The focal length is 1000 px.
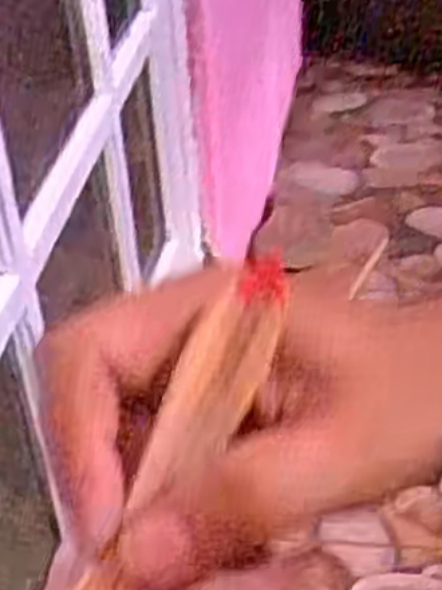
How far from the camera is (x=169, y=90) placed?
88.0 cm

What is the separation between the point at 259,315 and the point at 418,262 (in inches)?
40.43

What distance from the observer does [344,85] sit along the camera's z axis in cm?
149.7

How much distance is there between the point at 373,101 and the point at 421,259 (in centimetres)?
35.8

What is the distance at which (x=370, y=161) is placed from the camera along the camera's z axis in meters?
1.48

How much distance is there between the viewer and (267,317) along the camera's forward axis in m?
0.24

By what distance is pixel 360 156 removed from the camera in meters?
1.47

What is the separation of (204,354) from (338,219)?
1063 mm

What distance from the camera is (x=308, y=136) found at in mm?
1481

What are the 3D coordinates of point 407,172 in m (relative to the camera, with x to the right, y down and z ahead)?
(0.257, -0.165, 1.440)

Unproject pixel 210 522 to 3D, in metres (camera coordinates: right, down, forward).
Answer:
(-0.002, 0.049, 0.213)

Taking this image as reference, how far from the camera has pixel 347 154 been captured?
146.9cm

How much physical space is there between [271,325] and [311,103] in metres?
1.27

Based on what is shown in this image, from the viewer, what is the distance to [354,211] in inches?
50.90

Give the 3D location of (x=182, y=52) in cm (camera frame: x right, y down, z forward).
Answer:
(-3.3, -20.0, 87.8)

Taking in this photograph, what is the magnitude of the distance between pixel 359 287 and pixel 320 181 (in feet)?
0.76

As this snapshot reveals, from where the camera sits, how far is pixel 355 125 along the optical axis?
4.942ft
